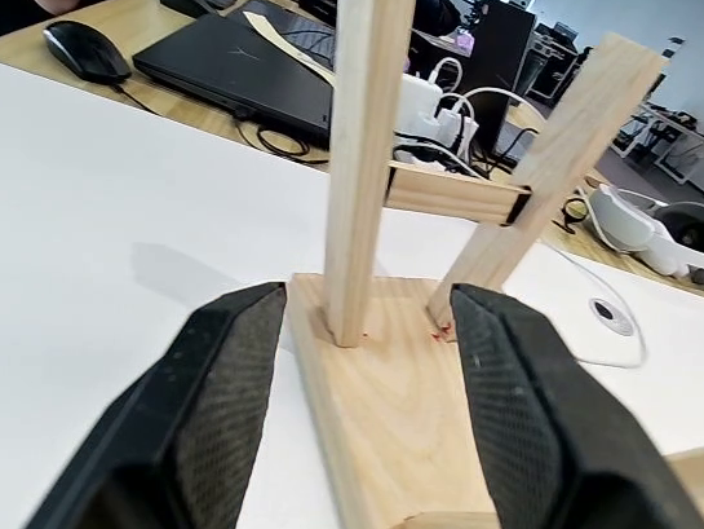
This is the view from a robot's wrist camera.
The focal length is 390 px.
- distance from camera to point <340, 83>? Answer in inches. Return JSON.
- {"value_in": 7.1}
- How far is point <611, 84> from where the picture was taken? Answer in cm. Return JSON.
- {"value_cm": 18.8}
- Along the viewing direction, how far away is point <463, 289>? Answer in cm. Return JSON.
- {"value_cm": 9.5}
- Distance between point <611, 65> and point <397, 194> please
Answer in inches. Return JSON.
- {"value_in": 4.7}
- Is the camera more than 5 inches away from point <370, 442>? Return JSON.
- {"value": true}
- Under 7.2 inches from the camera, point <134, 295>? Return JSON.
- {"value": false}
